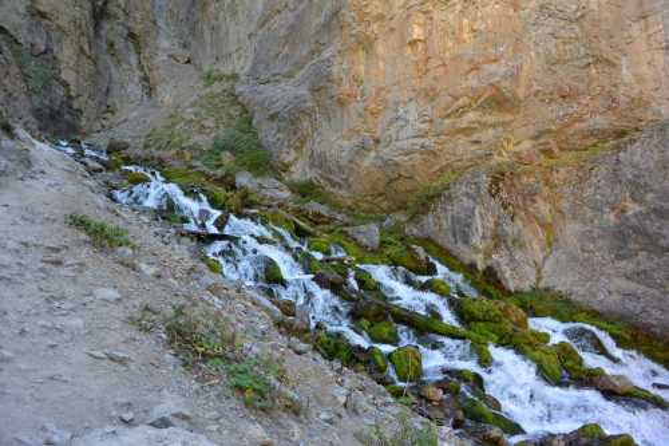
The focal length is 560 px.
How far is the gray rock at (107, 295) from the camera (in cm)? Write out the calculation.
Opposite edges: (93, 292), (121, 296)
Actual span ≈ 28.9 cm
Span in pixels = sqrt((121 - 93)^2 + (296 - 292)^2) = 28 px
Depth = focal length * actual span / span in pixels = 560 * 28.9 / 28 = 578.0 cm
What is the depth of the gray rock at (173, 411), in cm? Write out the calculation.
Opposite edges: (148, 415), (192, 415)
Actual span ≈ 30.2 cm
Span in pixels = 192 - 148 = 44 px
Depth = focal length * actual span / span in pixels = 560 * 30.2 / 44 = 384.4 cm
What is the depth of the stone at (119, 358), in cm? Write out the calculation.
Opposite edges: (104, 353), (131, 360)
Actual span ≈ 21.6 cm
Span in pixels = sqrt((131 - 104)^2 + (360 - 353)^2) = 28 px
Depth = focal length * actual span / span in pixels = 560 * 21.6 / 28 = 432.0 cm
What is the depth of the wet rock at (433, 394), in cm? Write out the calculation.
Opposite edges: (420, 393), (443, 393)
Actual span ≈ 32.6 cm
Span in pixels = 443 - 420 = 23 px
Depth = focal length * actual span / span in pixels = 560 * 32.6 / 23 = 793.7 cm
